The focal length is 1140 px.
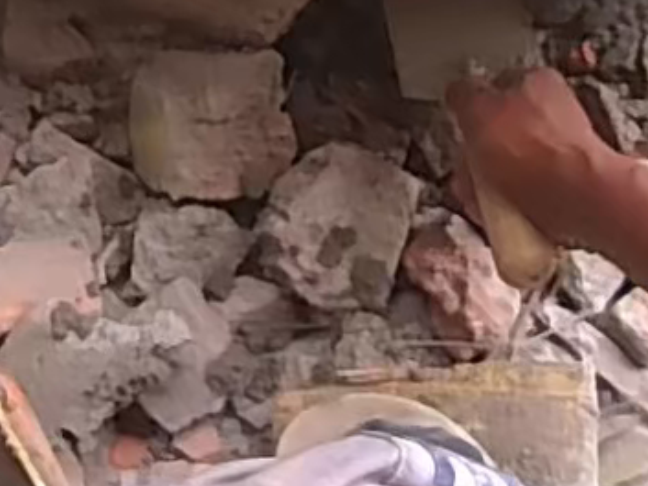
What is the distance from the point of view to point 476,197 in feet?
2.15

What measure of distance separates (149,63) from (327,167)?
0.490 feet

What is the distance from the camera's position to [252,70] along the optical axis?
750mm

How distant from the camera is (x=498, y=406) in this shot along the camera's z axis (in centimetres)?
72.4

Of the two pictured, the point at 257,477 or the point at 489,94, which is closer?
the point at 257,477

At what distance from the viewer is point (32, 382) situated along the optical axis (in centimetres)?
70.4

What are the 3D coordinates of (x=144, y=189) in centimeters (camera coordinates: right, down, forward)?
(-12.5, -3.7, 78.6)

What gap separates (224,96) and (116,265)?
0.14 m

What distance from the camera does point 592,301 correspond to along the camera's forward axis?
753 millimetres

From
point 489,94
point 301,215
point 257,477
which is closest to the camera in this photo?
point 257,477

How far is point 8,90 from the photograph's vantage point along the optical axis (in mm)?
775

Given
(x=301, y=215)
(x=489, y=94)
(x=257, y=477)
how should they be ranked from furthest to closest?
(x=301, y=215) > (x=489, y=94) > (x=257, y=477)

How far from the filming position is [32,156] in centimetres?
75.6

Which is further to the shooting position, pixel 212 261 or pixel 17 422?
pixel 212 261

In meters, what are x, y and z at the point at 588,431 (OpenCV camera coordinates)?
(0.166, 0.118, 0.728)

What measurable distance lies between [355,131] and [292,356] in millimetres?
160

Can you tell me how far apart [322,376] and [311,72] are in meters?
0.21

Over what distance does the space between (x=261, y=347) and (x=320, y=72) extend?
0.629 ft

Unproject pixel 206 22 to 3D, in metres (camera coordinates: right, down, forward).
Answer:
(-0.079, -0.148, 0.760)

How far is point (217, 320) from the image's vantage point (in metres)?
0.75

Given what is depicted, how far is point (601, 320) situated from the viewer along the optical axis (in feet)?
2.47

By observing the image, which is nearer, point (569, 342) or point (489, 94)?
point (489, 94)

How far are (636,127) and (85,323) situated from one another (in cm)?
38.3
